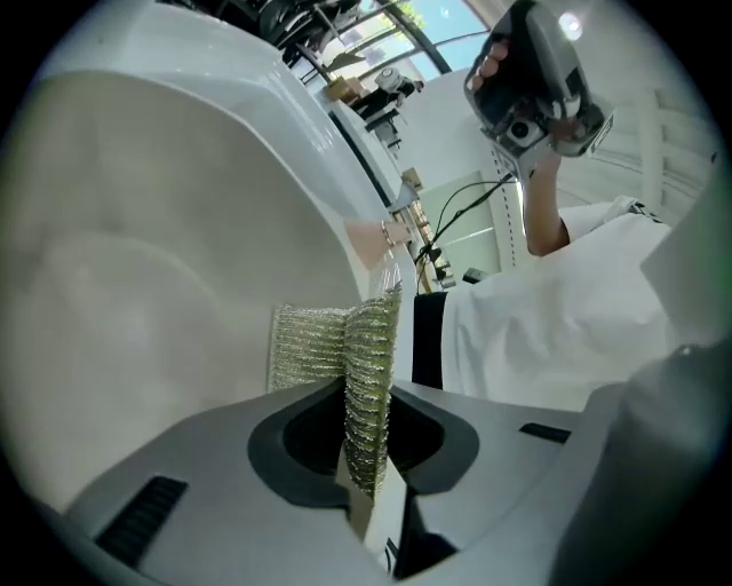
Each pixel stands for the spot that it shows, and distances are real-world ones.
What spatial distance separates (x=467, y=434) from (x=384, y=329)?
5.8 centimetres

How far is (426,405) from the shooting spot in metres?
0.067

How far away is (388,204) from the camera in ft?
1.838

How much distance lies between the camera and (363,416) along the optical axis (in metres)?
0.080

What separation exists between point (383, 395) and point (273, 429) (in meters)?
0.052

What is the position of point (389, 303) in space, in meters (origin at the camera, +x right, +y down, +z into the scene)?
(0.014, 0.005, 0.087)

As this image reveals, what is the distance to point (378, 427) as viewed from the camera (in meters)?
0.078

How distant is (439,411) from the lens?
0.062 meters

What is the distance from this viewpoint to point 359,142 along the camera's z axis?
44.8 cm

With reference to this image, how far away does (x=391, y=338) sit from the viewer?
0.083 m

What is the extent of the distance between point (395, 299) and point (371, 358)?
33 mm

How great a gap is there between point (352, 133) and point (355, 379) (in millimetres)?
656

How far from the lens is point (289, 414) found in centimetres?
6.1

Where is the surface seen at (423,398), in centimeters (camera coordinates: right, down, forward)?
(2.9, 5.0, 7.2)
